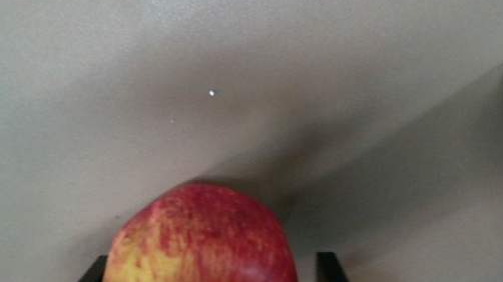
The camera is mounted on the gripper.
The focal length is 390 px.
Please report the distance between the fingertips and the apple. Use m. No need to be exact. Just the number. 0.06
